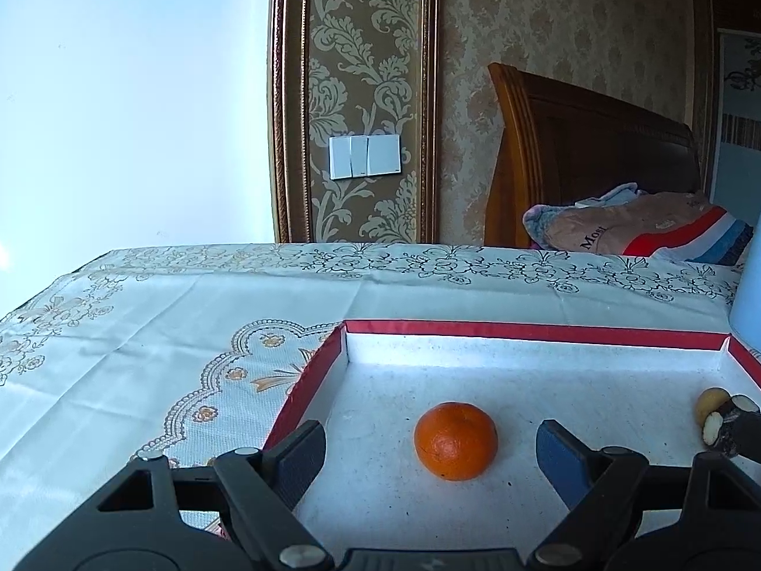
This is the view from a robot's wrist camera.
**Question:** Check whether the orange @ x=453, y=438 measures more than 6.8 cm from side to side. Return a boolean.
**Answer:** false

**Question:** Nearer to camera: the wooden headboard, or the orange @ x=453, y=438?
**Answer:** I'd say the orange.

